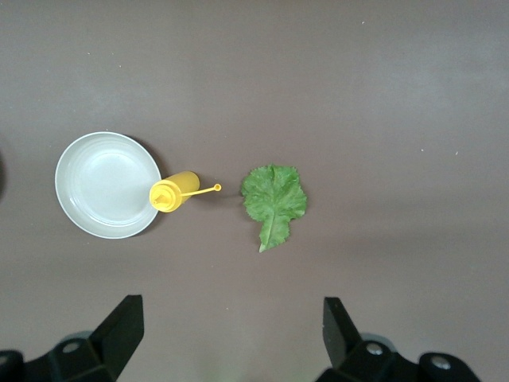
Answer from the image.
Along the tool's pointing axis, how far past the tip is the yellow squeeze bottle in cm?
Around 27.3 cm.
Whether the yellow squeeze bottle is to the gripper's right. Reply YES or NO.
NO.
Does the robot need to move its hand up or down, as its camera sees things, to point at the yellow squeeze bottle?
Up.
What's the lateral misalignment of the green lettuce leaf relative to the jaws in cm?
4.8 cm to the right.
